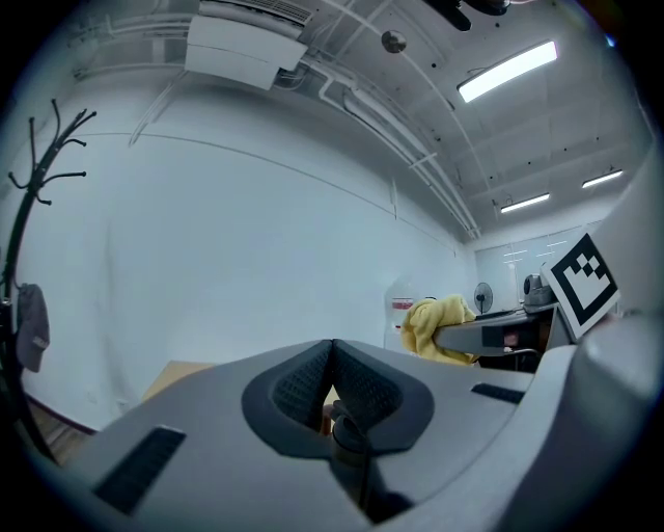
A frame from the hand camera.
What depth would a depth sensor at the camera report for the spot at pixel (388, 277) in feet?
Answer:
5.4 ft
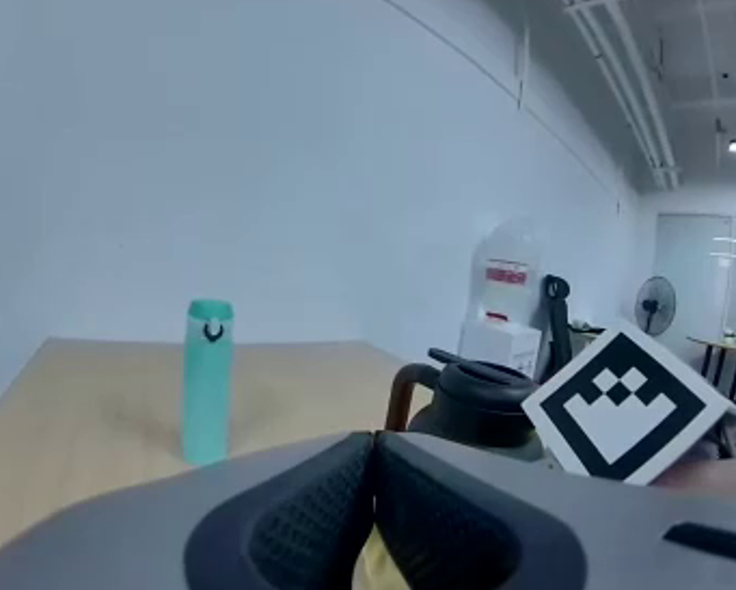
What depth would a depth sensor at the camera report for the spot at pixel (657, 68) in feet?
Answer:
7.4 ft
